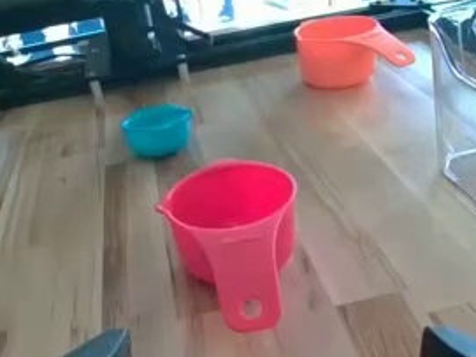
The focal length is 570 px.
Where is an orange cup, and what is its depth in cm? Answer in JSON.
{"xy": [341, 41], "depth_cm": 56.5}
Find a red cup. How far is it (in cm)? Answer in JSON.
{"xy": [227, 210], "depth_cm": 37.8}
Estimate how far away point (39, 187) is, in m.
0.498
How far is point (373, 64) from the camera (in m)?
0.597
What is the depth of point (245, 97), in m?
0.605
